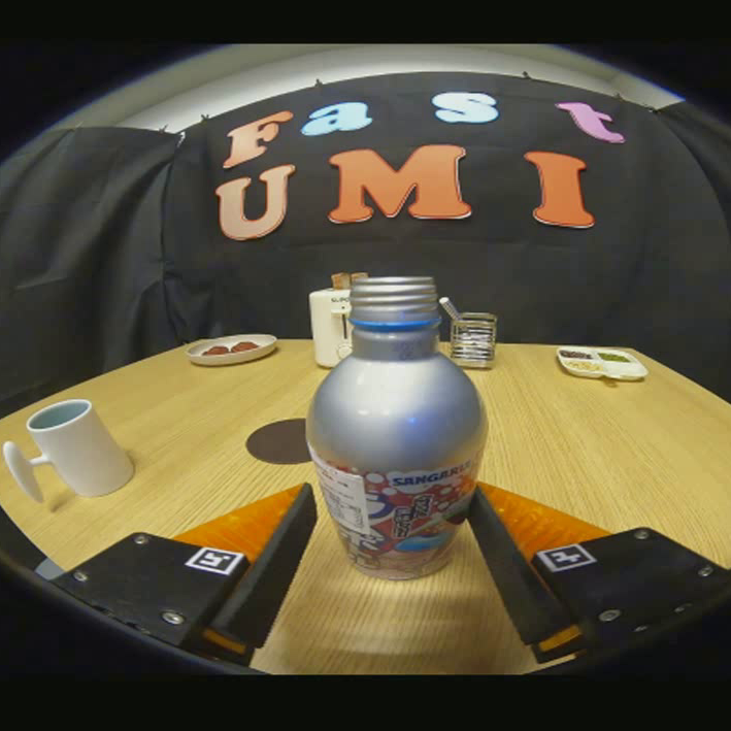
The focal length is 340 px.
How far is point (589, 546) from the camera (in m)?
0.075
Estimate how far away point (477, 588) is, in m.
0.151
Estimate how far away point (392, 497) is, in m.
0.114
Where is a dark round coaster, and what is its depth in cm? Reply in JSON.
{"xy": [276, 441], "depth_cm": 34.1}
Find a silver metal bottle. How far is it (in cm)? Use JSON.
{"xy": [395, 432], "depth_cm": 10.6}
